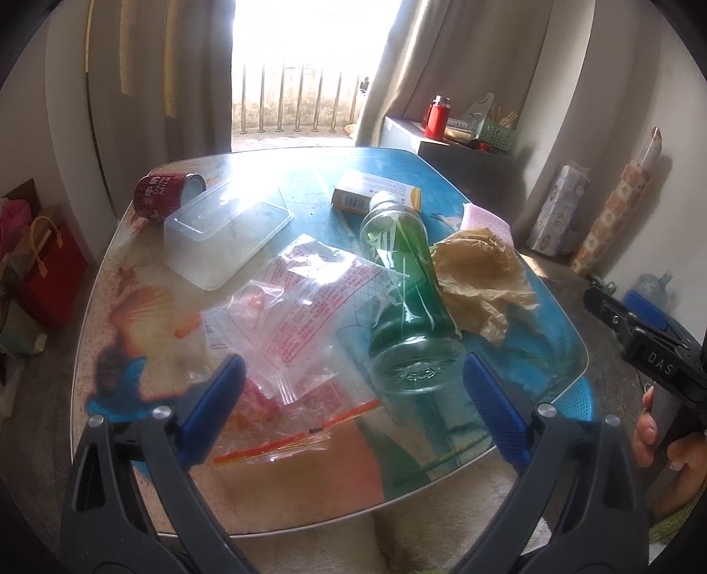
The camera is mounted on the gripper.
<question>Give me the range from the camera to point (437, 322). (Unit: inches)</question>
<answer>~6.8 inches.</answer>
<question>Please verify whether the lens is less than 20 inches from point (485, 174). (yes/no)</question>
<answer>No.</answer>
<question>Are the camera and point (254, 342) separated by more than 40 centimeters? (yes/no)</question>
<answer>No.</answer>
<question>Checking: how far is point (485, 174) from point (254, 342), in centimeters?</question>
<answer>~128.7 centimeters.</answer>
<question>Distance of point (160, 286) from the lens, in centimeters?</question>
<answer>~23.2 centimeters.</answer>
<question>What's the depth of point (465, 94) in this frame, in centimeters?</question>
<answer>~103.2 centimeters.</answer>
